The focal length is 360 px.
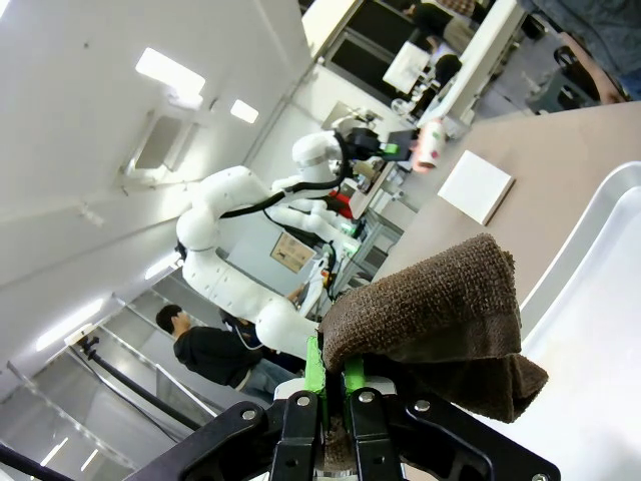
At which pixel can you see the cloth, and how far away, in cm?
[440,320], 11.4 cm

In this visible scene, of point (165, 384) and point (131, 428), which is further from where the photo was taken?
point (165, 384)

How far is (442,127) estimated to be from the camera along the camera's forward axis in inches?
31.15

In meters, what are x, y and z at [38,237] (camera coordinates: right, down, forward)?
(-1.910, -0.075, 1.966)

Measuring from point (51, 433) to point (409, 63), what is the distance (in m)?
5.571

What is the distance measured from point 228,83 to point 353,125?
308.3 cm

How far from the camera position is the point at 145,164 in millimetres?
2946

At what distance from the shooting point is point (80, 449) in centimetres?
205.3

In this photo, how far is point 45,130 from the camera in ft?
5.180

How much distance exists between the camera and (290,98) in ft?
18.941

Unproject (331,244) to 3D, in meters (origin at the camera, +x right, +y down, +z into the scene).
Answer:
(0.069, -0.033, 2.453)

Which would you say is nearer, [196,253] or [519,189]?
[519,189]

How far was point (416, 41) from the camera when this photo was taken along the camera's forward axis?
15.650ft

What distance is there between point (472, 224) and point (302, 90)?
573.7cm

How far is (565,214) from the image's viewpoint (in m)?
0.415

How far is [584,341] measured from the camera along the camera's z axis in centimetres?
28.1

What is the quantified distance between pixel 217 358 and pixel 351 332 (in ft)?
7.967

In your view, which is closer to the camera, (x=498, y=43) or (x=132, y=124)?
(x=498, y=43)
